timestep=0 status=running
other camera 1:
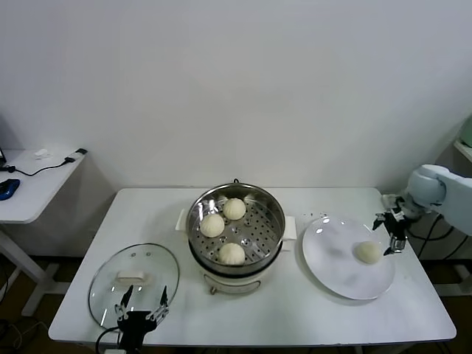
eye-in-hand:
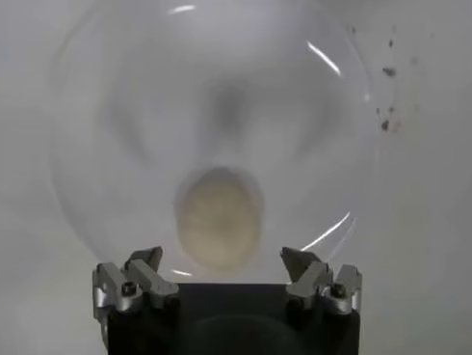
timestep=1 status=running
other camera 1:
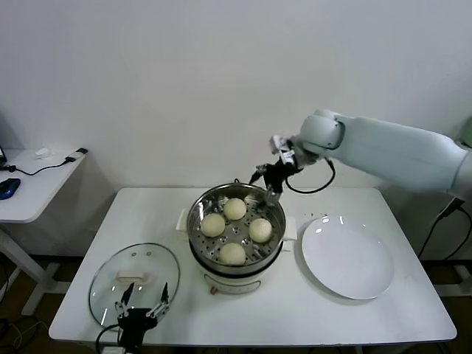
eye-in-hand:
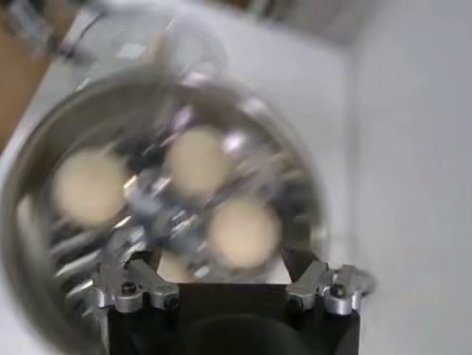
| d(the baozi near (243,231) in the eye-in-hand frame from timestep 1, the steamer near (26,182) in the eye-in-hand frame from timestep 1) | 21.0 cm |
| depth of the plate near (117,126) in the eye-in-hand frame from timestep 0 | 30.7 cm |
